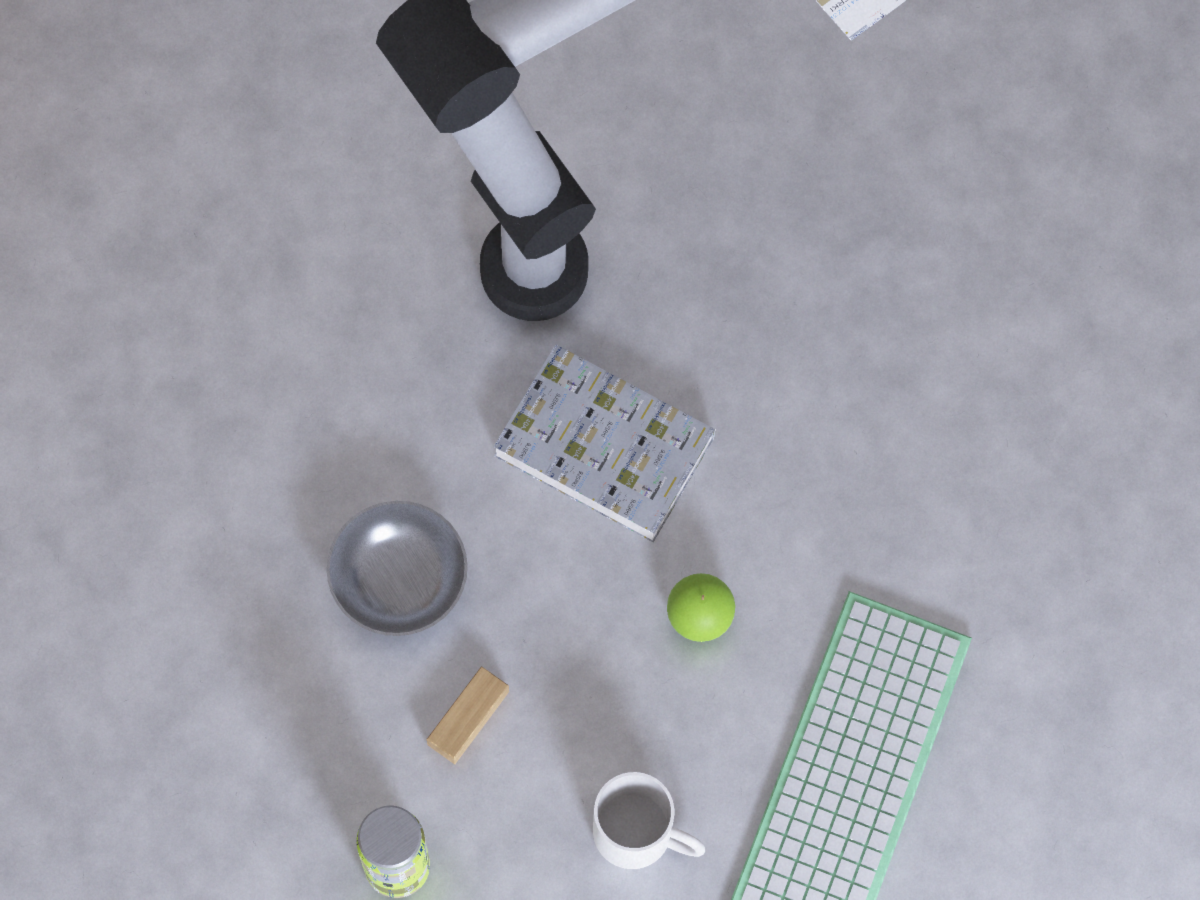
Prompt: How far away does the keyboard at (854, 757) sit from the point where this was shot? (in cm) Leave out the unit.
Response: 293

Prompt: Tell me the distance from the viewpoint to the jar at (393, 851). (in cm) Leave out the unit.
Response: 276

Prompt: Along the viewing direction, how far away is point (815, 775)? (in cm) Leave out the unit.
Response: 292

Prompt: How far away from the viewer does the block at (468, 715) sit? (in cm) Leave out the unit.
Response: 293

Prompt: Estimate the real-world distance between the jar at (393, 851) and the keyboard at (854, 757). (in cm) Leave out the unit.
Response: 47

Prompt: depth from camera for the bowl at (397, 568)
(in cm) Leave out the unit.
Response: 300

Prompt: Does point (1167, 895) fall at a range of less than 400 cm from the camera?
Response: Yes.

